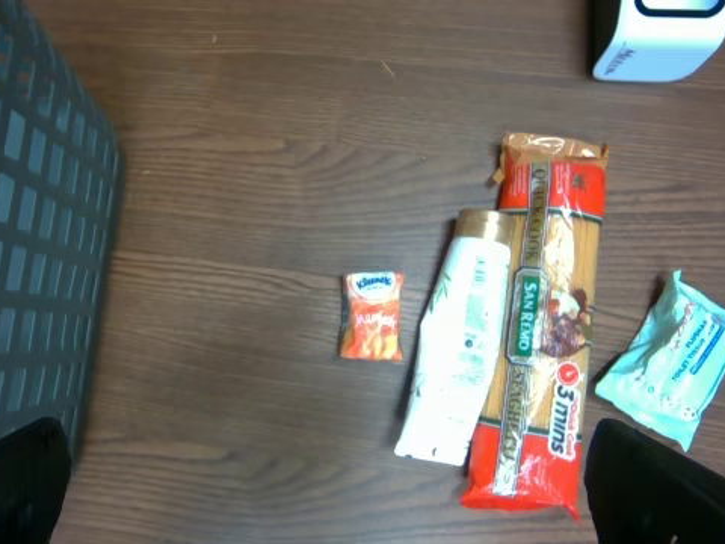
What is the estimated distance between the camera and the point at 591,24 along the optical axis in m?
0.487

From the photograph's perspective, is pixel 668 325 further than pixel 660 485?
Yes

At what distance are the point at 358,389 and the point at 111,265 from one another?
0.254m

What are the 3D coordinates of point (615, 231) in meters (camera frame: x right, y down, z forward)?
(0.226, -0.036, 0.460)

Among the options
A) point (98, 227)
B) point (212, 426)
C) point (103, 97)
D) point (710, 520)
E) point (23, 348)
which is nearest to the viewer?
point (710, 520)

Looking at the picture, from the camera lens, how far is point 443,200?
1.501 feet

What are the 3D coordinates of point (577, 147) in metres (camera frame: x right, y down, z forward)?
(0.184, -0.108, 0.439)

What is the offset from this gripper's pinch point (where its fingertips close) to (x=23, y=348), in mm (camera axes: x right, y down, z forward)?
(-205, 14, 196)

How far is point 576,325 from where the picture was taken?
0.410 m

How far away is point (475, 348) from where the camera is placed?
0.407m

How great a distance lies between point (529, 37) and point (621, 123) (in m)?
0.119

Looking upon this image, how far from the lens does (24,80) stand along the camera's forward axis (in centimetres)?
25.9

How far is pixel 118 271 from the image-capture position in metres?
0.436

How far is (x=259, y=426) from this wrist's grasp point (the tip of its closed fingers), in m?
0.353

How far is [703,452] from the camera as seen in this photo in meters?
0.436

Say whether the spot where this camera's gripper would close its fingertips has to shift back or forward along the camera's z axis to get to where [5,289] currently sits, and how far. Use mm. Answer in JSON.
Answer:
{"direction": "forward", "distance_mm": 167}

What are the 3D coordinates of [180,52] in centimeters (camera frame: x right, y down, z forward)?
(-18.0, -21.7, 46.8)

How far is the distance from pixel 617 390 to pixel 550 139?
0.721ft

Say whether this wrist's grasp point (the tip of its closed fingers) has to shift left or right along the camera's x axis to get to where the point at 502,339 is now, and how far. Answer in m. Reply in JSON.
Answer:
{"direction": "right", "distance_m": 0.123}

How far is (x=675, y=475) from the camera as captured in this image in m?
0.072

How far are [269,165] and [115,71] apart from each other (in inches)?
7.25

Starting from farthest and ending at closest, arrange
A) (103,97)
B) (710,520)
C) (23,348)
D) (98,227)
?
(103,97), (98,227), (23,348), (710,520)

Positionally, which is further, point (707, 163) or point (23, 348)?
point (707, 163)

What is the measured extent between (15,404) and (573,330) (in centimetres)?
40.7

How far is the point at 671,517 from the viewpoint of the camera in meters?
0.071

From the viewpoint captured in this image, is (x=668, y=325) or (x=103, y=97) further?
(x=103, y=97)

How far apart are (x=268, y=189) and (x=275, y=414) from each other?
0.204 meters
